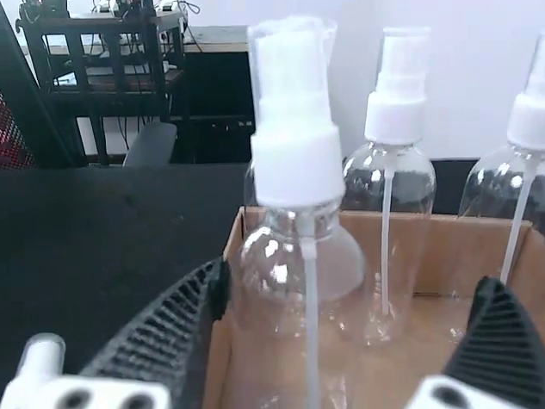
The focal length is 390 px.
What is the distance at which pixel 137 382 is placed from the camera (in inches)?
3.14

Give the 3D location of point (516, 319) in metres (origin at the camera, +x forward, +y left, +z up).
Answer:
(0.093, -0.057, -0.027)

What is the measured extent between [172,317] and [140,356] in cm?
1.4

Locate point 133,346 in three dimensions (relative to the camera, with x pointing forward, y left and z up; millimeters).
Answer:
(90, 32, -32)

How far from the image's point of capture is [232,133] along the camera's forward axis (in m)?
1.602

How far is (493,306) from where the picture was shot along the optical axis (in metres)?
0.097

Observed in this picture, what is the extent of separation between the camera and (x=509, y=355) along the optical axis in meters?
0.084

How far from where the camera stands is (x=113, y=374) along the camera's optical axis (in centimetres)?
8.2

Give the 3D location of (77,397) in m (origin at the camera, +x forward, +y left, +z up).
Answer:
(0.073, 0.036, -0.036)

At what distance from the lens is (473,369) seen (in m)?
0.082

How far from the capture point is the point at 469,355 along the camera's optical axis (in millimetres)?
85

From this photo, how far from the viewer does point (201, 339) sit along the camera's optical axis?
0.100m

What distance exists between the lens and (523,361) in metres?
0.081
